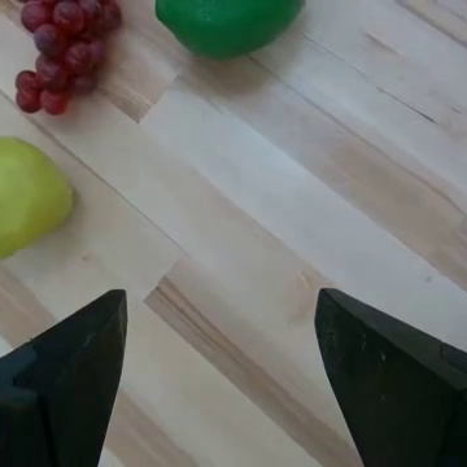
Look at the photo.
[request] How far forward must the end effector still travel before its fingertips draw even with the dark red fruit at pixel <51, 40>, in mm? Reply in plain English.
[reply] The dark red fruit at pixel <51, 40> lies ahead of the gripper tips, along the gripper axis, by 181 mm.
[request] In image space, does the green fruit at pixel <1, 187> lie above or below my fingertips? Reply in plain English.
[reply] In the shot, the green fruit at pixel <1, 187> is above the fingertips.
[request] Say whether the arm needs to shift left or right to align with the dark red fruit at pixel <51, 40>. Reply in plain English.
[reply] The lateral correction needed for the dark red fruit at pixel <51, 40> is to the left.
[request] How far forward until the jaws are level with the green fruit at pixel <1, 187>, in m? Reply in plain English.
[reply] The fingertips would draw even with the green fruit at pixel <1, 187> after a forward move of 0.136 m.
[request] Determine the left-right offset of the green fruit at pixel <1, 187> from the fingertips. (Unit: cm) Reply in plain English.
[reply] With respect to the gripper tips, the lateral displacement of the green fruit at pixel <1, 187> is 11.4 cm left.
